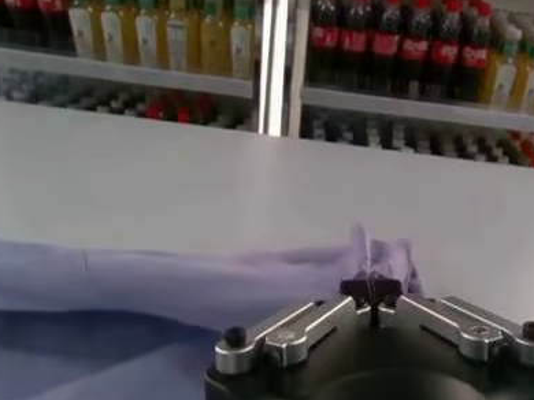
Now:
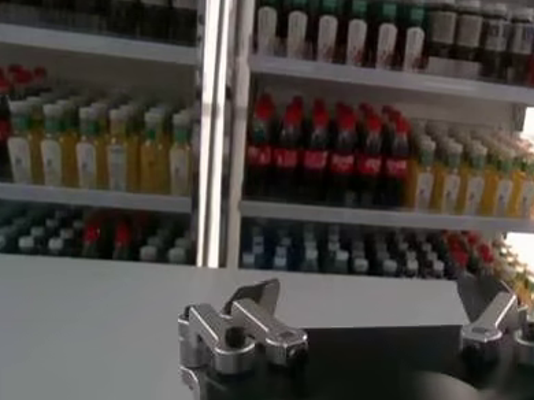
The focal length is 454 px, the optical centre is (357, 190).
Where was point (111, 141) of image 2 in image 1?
[171, 16]
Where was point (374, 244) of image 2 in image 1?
[441, 144]
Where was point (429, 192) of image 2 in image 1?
[509, 88]
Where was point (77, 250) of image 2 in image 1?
hidden
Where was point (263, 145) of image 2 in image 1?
[330, 26]
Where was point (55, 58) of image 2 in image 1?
out of view
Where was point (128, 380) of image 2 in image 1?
[190, 228]
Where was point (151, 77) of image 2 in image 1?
out of view
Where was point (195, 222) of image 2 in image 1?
[255, 110]
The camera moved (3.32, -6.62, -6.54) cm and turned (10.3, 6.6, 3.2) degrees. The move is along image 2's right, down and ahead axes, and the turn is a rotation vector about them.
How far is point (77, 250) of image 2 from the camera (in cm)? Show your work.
Same point in image 1: hidden, so can't triangulate
Estimated depth ≈ 114.6 cm
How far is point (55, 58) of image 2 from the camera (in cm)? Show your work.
Same point in image 1: out of view, so can't triangulate
Estimated depth ≈ 128.7 cm
